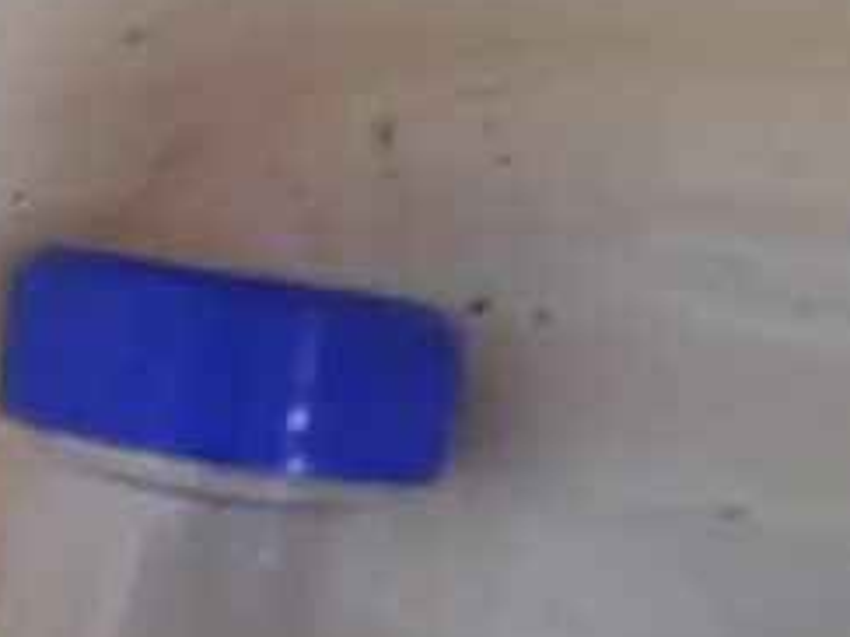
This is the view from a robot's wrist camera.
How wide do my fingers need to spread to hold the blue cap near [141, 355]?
0.011 m.
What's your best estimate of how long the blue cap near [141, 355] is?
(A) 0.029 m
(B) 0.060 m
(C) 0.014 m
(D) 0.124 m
A
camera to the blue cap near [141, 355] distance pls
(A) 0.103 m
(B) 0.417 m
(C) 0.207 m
A
